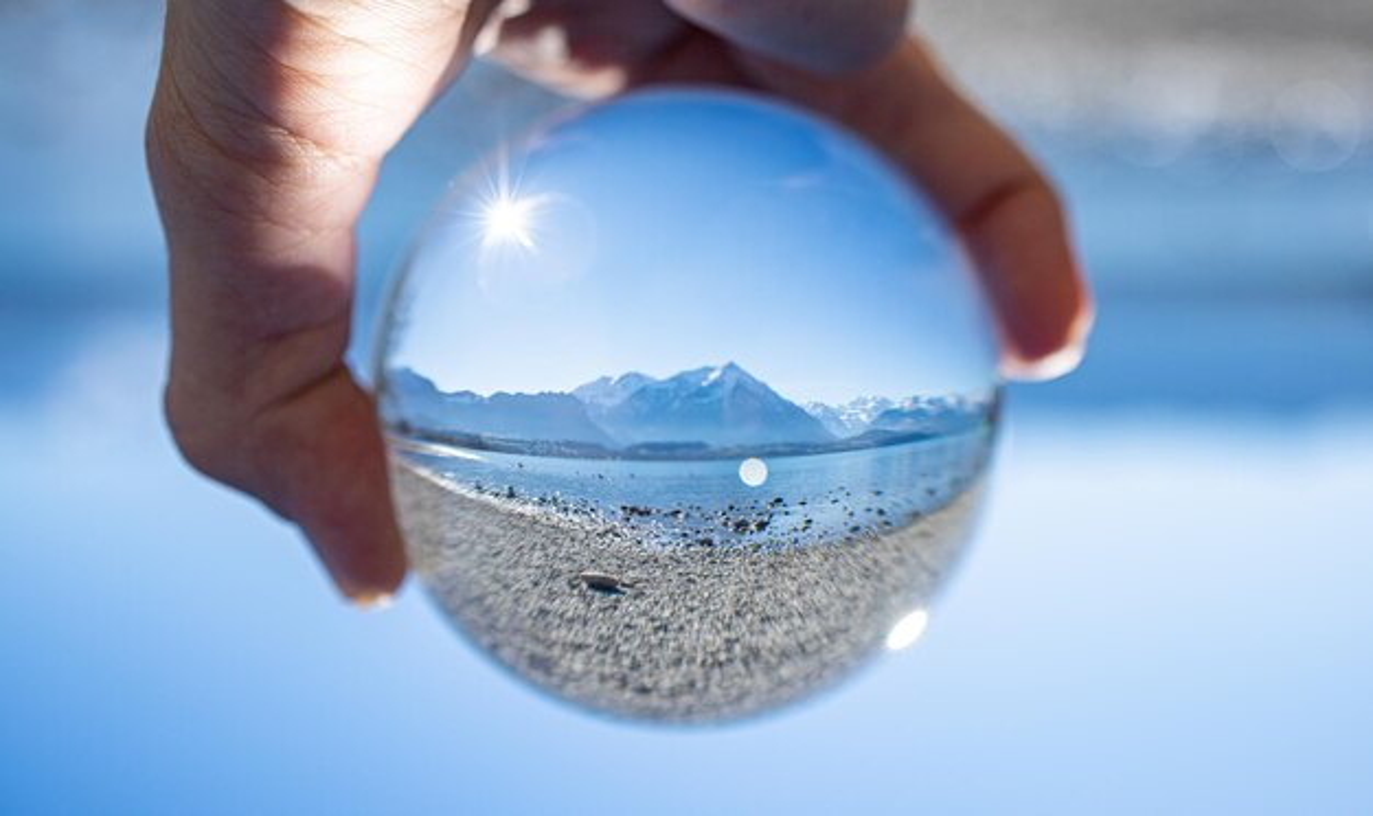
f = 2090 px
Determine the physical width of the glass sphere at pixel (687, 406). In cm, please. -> Probably around 8.0 cm.
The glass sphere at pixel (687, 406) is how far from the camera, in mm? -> That's 257 mm.
